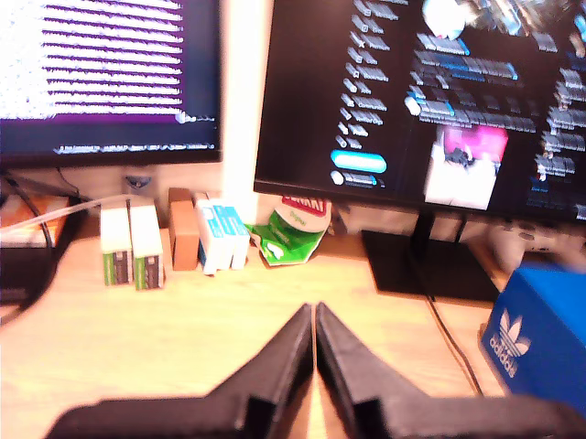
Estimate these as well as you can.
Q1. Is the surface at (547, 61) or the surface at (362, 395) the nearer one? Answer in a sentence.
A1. The surface at (362, 395) is closer to the camera.

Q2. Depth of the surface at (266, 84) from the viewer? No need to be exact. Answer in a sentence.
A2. I'd estimate 48cm.

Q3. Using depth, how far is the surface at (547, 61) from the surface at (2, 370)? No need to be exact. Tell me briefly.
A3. 64cm

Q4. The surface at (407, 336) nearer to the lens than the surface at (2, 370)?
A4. no

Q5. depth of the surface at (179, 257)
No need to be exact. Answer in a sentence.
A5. I'd estimate 53cm.

